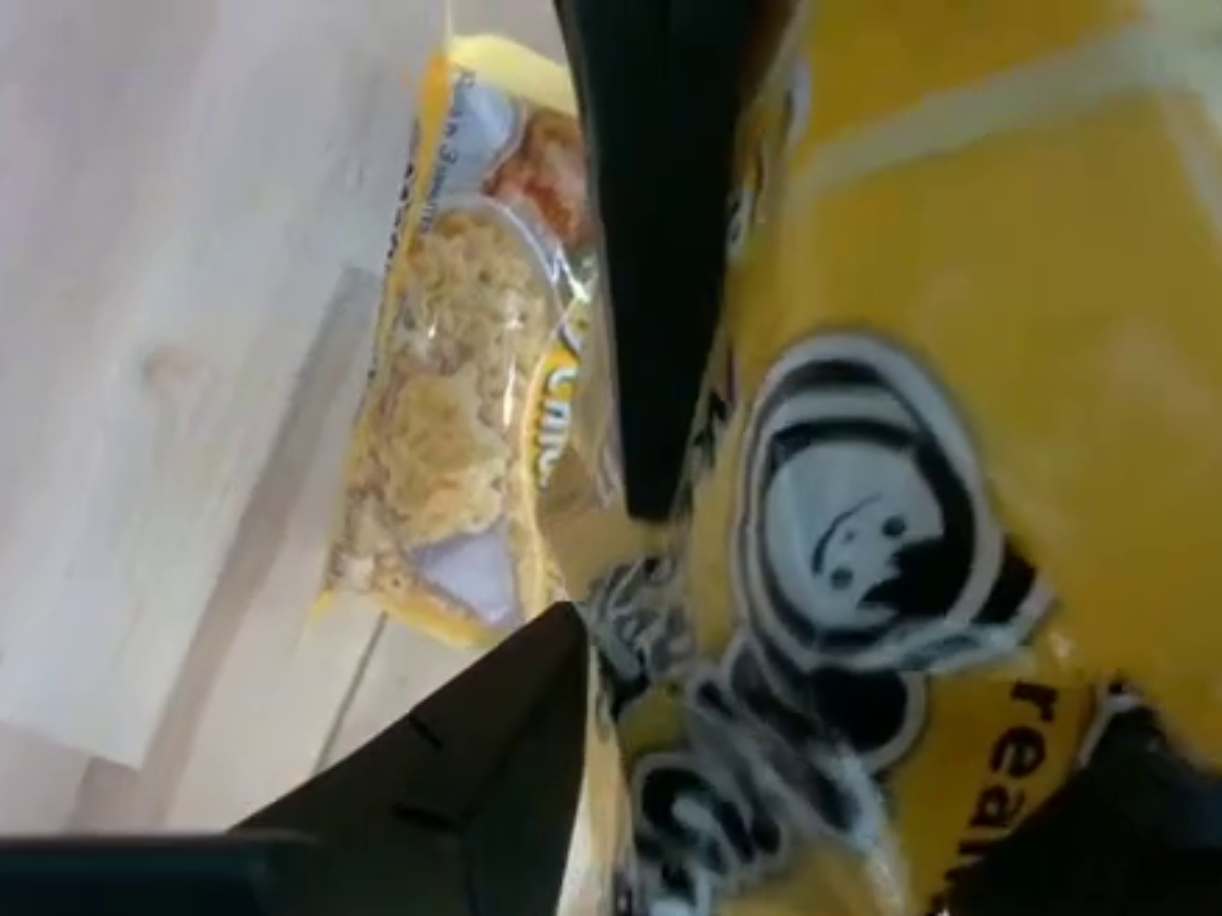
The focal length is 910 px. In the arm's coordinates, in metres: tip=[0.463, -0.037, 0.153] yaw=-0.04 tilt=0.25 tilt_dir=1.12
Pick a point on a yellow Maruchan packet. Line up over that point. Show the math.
Yellow Maruchan packet: at (1020, 505)
Spot straight below the gripper: (756, 656)
Offset right in the picture ≈ 0.013 m
Offset up in the picture ≈ 0.024 m
Picture right, in the arm's axes = (cos(yaw), sin(yaw)) = (cos(-0.04), sin(-0.04)) = (0.999, -0.040)
Picture up, in the arm's axes = (-sin(yaw), cos(yaw)) = (0.040, 0.999)
Move = offset right · picture right + offset up · picture up = 0.013 · (0.999, -0.040) + 0.024 · (0.040, 0.999) = (0.014, 0.023) m
Target = tip + move = (0.463, -0.037) + (0.014, 0.023) = (0.477, -0.014) m
Distance to move = √(0.014² + 0.023²) = 0.027 m
Already lined up (within 0.02 m)? 0.027 ≥ 0.02, so no
